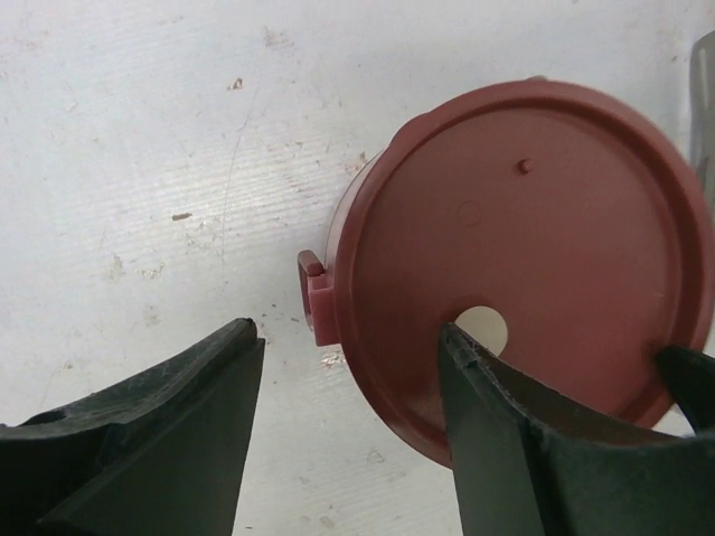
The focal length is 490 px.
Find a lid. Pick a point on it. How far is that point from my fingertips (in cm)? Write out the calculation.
Where the fingertips would meet: at (346, 329), depth ≈ 14.9 cm
Lid: at (528, 212), depth ≈ 17.8 cm
Ahead = object depth - fingertip depth = 17.8 - 14.9 = 2.9 cm
Right of the fingertips ≈ 6.6 cm
Down from the fingertips ≈ -4.0 cm
Straight-line distance = sqrt(ahead^2 + right^2 + down^2) = sqrt(2.9^2 + 6.6^2 + (-4.0)^2) = 8.2 cm
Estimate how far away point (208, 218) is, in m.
0.32
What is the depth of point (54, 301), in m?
0.31
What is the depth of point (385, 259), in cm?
17.3
